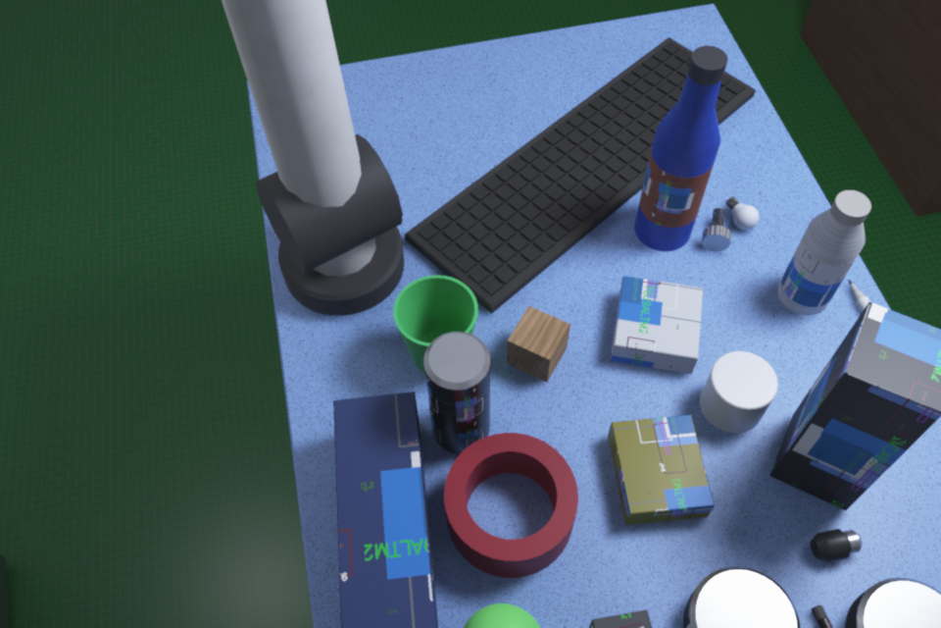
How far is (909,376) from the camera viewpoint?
607 mm

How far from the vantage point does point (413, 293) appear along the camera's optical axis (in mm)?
802

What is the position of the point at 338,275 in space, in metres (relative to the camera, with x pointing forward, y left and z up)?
(0.851, 0.129, 0.038)

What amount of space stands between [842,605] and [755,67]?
1.743 m

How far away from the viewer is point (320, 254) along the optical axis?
78.4cm

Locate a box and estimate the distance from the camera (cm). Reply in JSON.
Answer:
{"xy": [864, 407], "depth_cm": 62.9}

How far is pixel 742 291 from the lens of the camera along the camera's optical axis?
877 mm

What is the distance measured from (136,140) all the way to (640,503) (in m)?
1.735

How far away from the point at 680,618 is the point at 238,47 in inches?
22.39

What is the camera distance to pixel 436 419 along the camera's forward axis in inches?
29.14

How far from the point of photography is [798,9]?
2288 millimetres

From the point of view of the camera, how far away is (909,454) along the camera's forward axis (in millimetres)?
780

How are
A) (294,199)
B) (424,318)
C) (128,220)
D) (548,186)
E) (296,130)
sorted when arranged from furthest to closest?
(128,220) → (548,186) → (424,318) → (294,199) → (296,130)

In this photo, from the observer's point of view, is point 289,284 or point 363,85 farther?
point 363,85

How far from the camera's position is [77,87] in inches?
85.46

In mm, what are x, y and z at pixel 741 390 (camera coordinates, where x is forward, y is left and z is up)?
(760, -238, -67)

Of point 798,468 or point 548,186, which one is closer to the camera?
point 798,468

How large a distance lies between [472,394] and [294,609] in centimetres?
95.0
